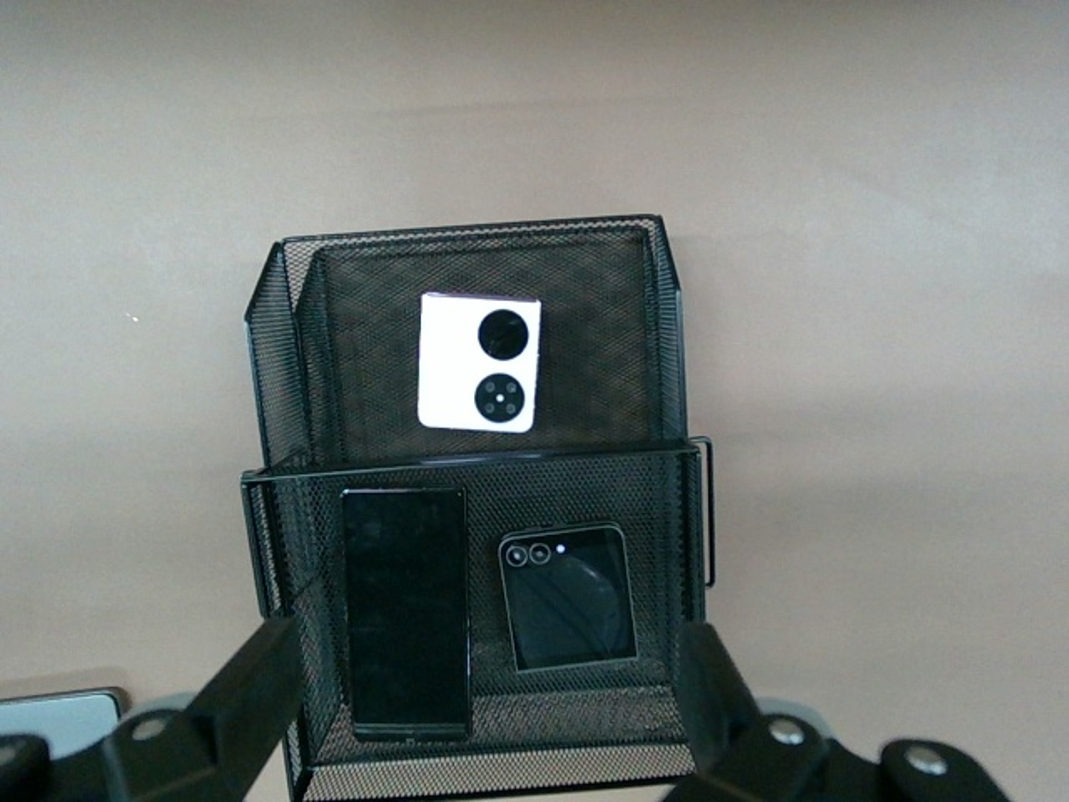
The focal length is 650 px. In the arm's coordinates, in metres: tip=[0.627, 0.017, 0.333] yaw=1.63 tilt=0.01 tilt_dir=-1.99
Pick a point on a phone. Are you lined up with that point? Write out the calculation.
Phone: pixel (406, 535)
Where the gripper would land: (522, 432)
Error right in the image ≈ -0.063 m
Error up in the image ≈ -0.037 m
Image right, in the arm's axes = (cos(yaw), sin(yaw)) = (cos(1.63), sin(1.63)) = (-0.059, 0.998)
Image up, in the arm's axes = (-sin(yaw), cos(yaw)) = (-0.998, -0.059)
Move = error right × image right + error up × image up = -0.063 × (-0.059, 0.998) + (-0.037) × (-0.998, -0.059) = (0.041, -0.061) m
Target = tip + move = (0.627, 0.017) + (0.041, -0.061) = (0.668, -0.044) m
Length of the move = √(0.041² + (-0.061)²) = 0.073 m
Lined up (within 0.02 m)? 0.073 ≥ 0.02, so no
